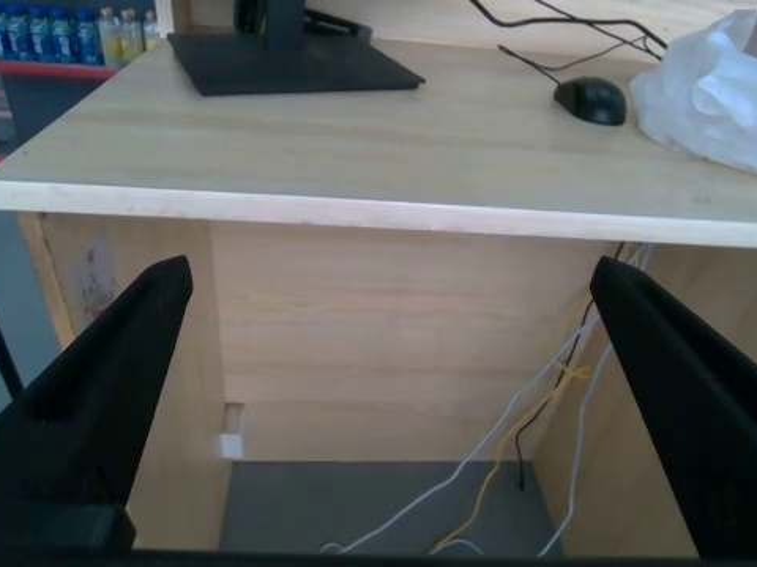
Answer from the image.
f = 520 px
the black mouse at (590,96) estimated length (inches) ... 2.8
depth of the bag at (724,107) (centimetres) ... 37.0
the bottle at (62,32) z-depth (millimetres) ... 1539
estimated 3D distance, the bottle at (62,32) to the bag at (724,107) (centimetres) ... 178.4
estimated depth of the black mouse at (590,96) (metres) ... 0.492
